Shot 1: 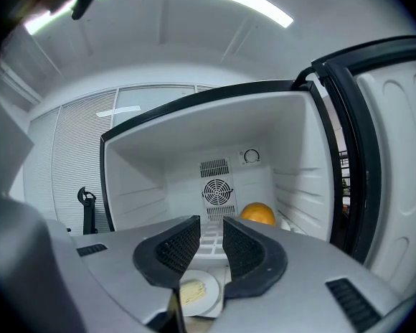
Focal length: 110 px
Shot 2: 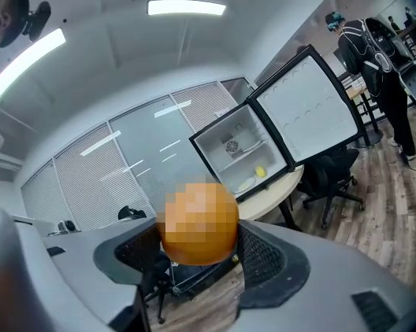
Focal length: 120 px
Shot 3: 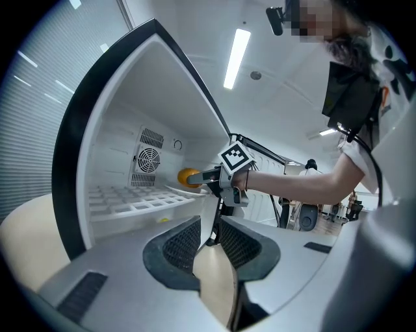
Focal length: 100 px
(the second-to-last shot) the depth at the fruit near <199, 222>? 3.0 in
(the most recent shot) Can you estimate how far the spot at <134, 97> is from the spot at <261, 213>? 25.4 in
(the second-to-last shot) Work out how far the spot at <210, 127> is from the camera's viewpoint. 25.5 in
